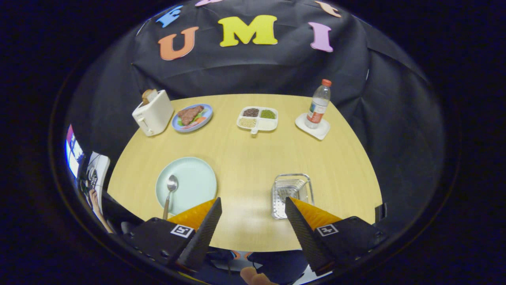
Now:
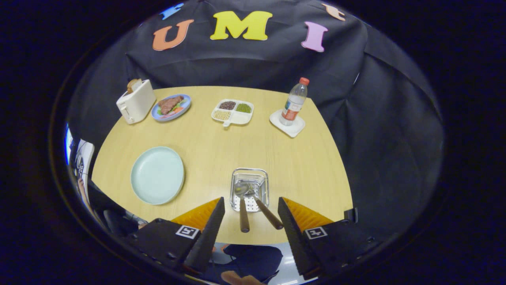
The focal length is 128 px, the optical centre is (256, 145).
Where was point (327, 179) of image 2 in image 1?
[357, 178]
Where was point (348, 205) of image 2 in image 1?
[378, 201]
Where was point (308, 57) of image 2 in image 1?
[318, 58]
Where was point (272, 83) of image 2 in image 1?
[289, 87]
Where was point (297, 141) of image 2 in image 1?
[325, 143]
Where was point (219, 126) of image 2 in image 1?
[246, 134]
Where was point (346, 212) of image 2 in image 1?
[377, 209]
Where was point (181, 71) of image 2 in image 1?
[195, 81]
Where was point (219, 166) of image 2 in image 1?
[253, 174]
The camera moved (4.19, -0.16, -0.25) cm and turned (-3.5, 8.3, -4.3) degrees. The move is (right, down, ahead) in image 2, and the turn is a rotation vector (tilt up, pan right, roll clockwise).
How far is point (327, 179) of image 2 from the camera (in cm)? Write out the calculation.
In image 1: (357, 178)
Lens distortion: too large to triangulate
Estimated depth ≈ 37.1 cm
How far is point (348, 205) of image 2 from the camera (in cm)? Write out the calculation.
In image 1: (378, 201)
Lens distortion: too large to triangulate
Estimated depth ≈ 30.5 cm
